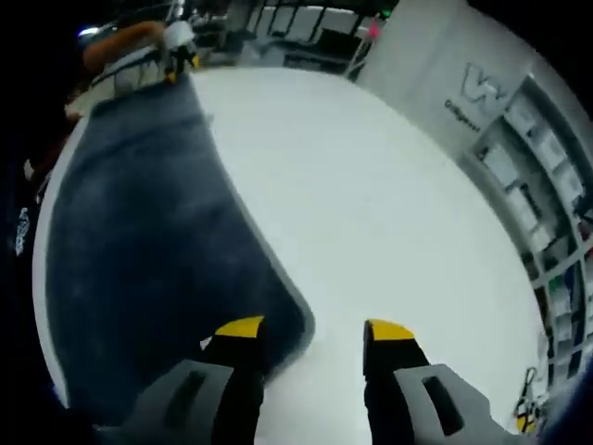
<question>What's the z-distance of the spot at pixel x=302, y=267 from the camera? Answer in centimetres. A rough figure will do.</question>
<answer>That's 19 centimetres.</answer>
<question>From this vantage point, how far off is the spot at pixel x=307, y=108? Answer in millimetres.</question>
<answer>395 millimetres.</answer>
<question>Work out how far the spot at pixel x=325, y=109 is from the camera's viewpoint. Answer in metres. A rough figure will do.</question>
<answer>The spot at pixel x=325, y=109 sits about 0.42 metres away.</answer>
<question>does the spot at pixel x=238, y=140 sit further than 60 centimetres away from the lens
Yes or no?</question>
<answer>No.</answer>
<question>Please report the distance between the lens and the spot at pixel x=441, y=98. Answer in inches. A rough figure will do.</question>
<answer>Looks like 57 inches.</answer>
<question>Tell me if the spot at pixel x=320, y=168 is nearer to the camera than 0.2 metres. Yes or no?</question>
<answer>No.</answer>
